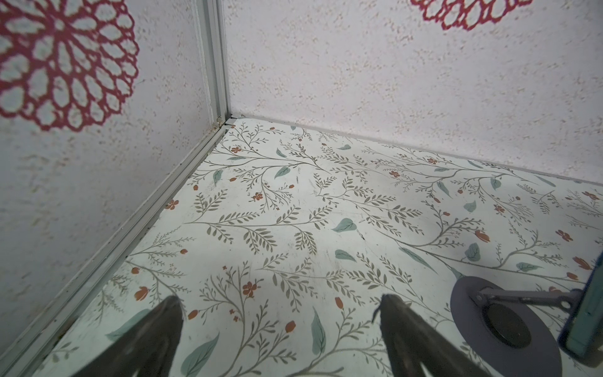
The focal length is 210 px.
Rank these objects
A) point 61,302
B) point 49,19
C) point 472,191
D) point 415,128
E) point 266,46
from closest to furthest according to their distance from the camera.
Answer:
point 49,19
point 61,302
point 472,191
point 266,46
point 415,128

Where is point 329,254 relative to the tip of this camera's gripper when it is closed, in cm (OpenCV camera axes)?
(5.1, 1.9, 13.6)

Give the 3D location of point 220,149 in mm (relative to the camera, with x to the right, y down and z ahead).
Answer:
(-105, -58, 351)

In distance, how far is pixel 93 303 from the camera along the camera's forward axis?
0.183 meters

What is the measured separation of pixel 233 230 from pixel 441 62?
0.409m

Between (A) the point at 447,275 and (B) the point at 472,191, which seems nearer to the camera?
(A) the point at 447,275

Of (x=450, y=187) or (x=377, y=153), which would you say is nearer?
(x=450, y=187)

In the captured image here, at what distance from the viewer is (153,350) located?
0.074 m

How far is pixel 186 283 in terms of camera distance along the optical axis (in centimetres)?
20.0

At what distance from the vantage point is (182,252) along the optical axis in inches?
8.73

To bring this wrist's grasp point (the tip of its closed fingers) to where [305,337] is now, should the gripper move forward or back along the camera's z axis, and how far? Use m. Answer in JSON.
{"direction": "forward", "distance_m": 0.082}

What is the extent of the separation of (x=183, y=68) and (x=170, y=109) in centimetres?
7.1

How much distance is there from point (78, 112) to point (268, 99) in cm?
31.1

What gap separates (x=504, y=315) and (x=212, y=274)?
27.5 cm

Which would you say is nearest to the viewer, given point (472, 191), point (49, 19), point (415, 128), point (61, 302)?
point (49, 19)

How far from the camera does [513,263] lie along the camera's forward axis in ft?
0.783

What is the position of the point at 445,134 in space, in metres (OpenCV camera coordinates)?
(0.318, -0.096, 0.412)

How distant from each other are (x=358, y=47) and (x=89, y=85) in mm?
378

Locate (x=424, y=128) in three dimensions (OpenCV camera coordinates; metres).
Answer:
(0.278, -0.108, 0.414)

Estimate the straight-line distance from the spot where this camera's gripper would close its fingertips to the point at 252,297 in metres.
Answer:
0.115

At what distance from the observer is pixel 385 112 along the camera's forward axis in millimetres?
412

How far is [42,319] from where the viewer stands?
20.9 centimetres

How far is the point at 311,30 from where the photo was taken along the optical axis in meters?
0.357

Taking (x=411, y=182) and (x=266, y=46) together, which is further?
(x=266, y=46)

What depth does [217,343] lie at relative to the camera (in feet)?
0.558

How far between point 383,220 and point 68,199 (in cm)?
35.7

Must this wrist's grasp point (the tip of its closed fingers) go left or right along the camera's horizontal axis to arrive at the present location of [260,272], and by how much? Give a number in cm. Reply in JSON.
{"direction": "left", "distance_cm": 2.3}
